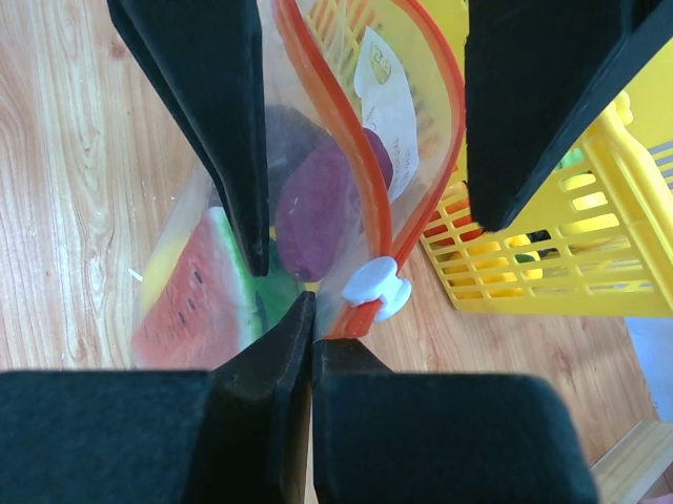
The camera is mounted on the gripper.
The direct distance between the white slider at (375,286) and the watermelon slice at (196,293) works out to 12.5cm.
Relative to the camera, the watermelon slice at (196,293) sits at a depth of 19.6cm.
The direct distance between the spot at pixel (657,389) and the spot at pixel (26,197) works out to 76.2cm.
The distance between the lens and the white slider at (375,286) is 9.7cm.
